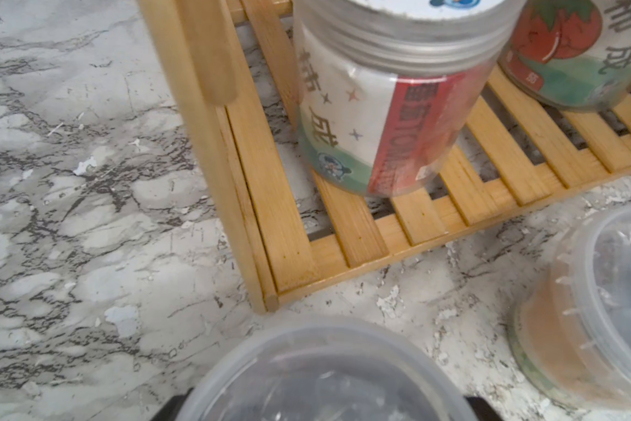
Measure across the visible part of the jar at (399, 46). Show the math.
True size: about 7.2 cm
Edges: (295, 46), (503, 46)
Size in pixels = 503 - 295 = 208 px
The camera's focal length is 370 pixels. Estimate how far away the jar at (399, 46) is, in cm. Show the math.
Depth = focal length * true size / size in pixels = 370 * 7.2 / 208 = 12.8 cm
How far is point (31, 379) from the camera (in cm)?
15.5
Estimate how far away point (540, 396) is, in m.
0.164
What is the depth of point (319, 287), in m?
0.168
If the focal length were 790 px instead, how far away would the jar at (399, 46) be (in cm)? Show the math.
Depth = focal length * true size / size in pixels = 790 * 7.2 / 208 = 27.3 cm
